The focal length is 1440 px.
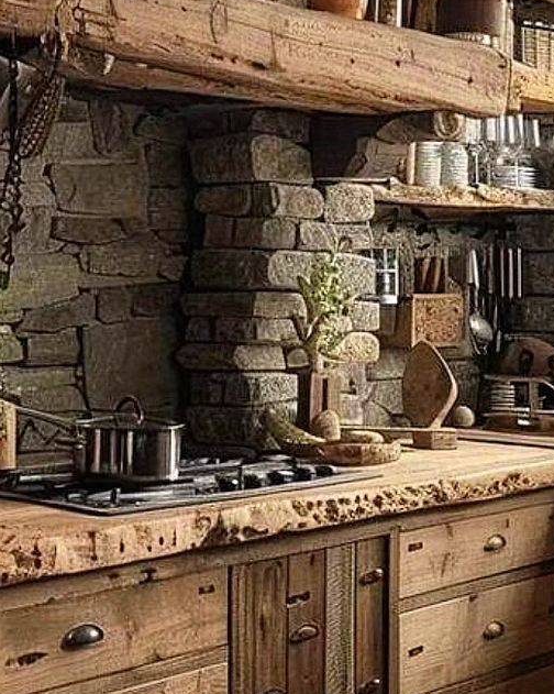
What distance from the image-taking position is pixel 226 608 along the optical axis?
2793 millimetres

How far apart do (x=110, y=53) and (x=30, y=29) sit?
0.22 meters

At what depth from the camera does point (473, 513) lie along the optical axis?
3.37 m

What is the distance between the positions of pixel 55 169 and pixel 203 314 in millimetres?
538

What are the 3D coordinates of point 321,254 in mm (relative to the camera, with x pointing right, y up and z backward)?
(117, 241, -3777)

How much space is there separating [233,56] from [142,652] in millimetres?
1249

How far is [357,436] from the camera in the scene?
368cm

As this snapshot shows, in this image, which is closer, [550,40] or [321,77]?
[321,77]

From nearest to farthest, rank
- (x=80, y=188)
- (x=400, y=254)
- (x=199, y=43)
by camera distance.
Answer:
(x=199, y=43)
(x=80, y=188)
(x=400, y=254)

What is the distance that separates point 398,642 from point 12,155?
134 centimetres

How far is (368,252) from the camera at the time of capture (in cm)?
401

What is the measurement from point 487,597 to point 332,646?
1.82 ft

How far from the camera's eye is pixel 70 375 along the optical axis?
3.48 metres

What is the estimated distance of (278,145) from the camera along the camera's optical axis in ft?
12.0

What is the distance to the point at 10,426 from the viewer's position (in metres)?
3.09

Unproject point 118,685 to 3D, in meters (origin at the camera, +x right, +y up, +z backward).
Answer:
(-0.29, -0.61, -2.59)

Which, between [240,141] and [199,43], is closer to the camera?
[199,43]

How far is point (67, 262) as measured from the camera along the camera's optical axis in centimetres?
348

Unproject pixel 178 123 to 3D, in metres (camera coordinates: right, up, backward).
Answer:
(-0.25, 0.58, -3.76)

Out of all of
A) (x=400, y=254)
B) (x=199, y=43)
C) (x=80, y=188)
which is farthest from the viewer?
(x=400, y=254)

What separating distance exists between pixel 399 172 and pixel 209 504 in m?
1.60

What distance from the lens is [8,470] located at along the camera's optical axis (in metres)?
3.10
